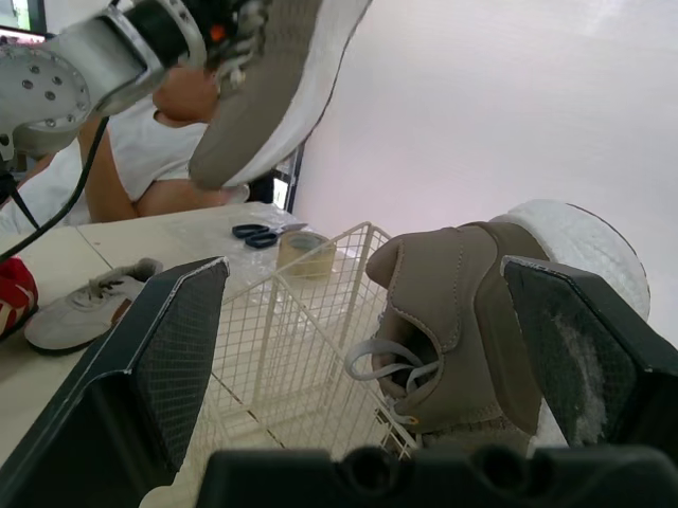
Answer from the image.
depth from camera for pixel 32,303
Give it in inches. Reply in plain English.
The depth of pixel 32,303 is 18.1 in.
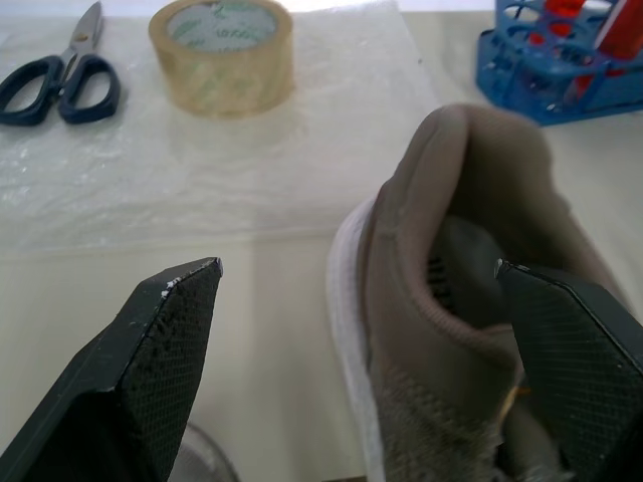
depth from camera for pixel 261,375
Give it in inches. Reply in plain English.
The depth of pixel 261,375 is 6.8 in.
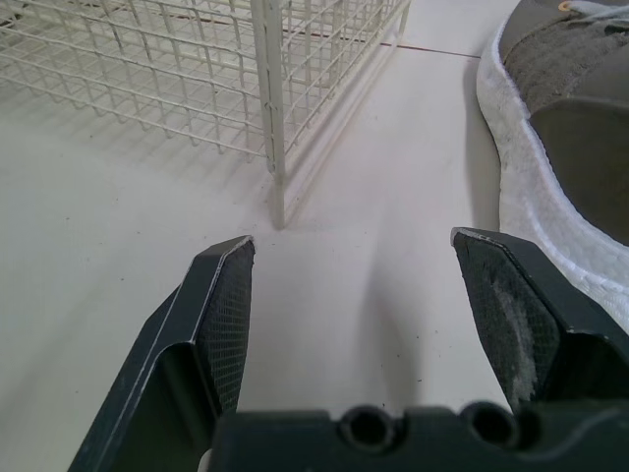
depth from camera for pixel 115,195
Give it in inches. Reply in plain English.
The depth of pixel 115,195 is 6.9 in.
